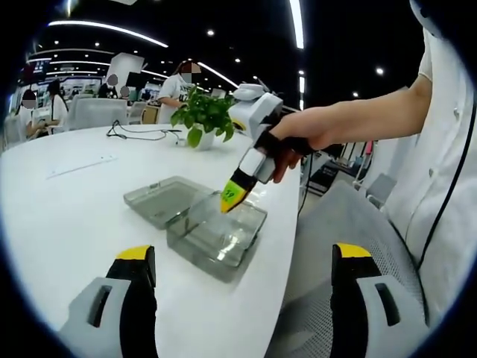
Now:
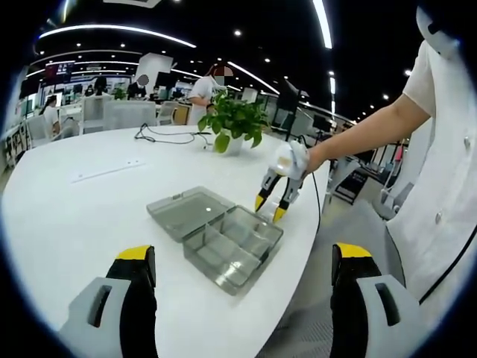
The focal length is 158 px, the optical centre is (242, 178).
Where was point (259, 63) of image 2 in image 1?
[229, 63]
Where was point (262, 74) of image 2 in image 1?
[231, 75]
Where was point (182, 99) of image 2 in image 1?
[150, 101]
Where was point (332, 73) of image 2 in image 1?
[301, 72]
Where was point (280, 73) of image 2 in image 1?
[249, 74]
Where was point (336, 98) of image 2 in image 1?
[305, 97]
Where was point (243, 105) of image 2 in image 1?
[215, 100]
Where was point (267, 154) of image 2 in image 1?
[238, 148]
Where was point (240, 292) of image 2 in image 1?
[233, 277]
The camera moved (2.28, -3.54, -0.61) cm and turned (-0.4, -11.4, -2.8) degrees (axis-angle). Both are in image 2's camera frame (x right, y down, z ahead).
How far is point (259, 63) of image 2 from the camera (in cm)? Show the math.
Same point in image 1: (229, 63)
Lens distortion: too large to triangulate
Depth ~ 376.8 cm
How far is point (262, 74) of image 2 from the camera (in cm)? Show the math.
Same point in image 1: (231, 75)
Lens distortion: too large to triangulate
Depth ~ 438.9 cm
